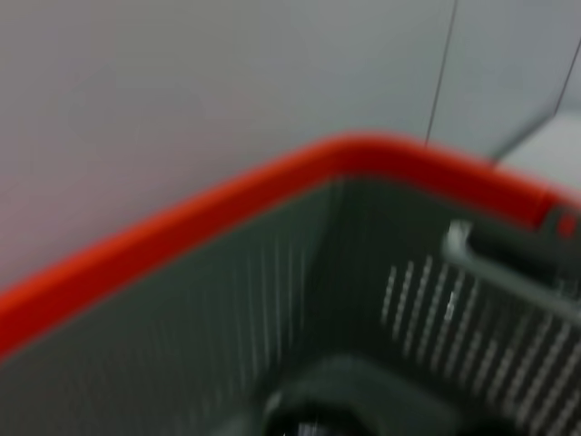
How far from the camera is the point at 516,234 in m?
0.29

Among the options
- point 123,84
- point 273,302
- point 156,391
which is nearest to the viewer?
point 123,84

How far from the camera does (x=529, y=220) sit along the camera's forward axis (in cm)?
28.1

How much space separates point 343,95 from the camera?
14.44 inches

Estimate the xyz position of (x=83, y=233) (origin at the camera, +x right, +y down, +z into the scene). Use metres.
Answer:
(-0.094, 0.006, 0.260)

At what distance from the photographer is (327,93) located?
352 millimetres

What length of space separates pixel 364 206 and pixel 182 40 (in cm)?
14.3

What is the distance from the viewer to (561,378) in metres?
0.31

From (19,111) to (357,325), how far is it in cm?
26.0

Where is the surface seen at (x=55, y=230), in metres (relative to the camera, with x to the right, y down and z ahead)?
(-0.102, 0.004, 0.249)

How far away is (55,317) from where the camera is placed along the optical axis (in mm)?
225

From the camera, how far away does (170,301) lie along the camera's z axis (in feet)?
0.89

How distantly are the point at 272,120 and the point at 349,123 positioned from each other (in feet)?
0.28

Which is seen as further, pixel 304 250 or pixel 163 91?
pixel 304 250

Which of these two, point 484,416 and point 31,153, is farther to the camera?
point 484,416

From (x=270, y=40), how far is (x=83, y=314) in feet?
0.55

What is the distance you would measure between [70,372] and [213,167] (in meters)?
0.13

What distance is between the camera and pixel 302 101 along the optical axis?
33.7 centimetres

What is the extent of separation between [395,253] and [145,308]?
15.8 cm

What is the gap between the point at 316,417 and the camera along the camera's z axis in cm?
35.9

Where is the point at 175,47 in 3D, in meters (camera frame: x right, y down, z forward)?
(-0.049, -0.078, 0.250)

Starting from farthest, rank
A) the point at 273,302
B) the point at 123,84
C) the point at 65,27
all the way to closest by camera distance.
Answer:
the point at 273,302
the point at 123,84
the point at 65,27

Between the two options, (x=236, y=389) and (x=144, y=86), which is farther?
(x=236, y=389)
